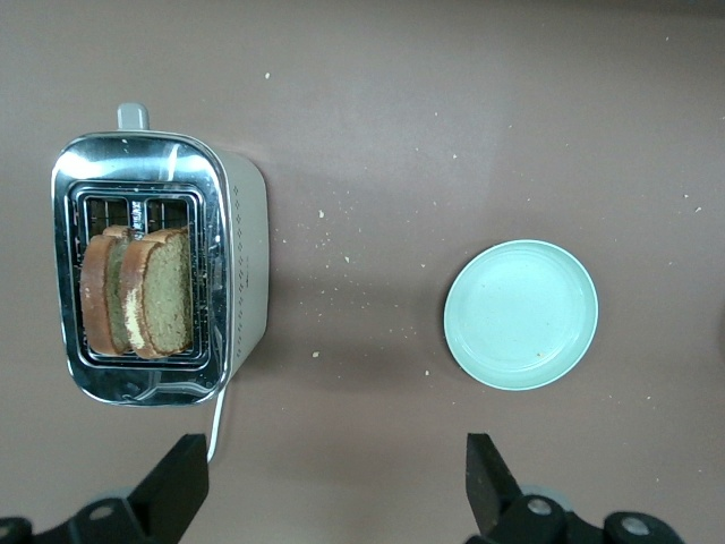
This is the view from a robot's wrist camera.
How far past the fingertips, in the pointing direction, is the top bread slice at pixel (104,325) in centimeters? around 18 cm
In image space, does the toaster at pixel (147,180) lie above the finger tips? yes
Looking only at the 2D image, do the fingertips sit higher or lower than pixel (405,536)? higher
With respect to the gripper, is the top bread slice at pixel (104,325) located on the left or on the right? left
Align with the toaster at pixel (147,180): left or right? left
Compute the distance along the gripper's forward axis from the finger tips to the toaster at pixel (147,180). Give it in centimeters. around 22 cm
